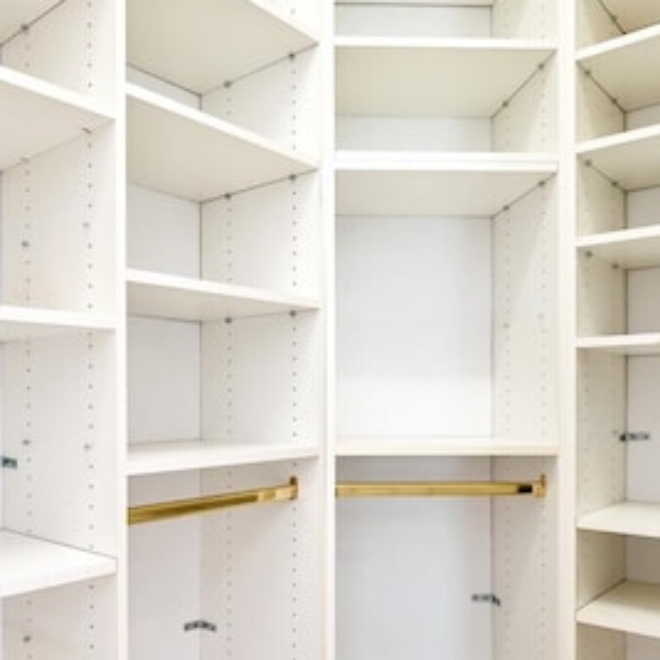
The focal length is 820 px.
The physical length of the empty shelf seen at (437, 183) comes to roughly 1.8 ft.
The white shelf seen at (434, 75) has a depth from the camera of 7.0 ft.
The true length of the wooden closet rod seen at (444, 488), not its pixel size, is 1.7 ft.
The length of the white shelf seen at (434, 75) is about 1.8 ft.
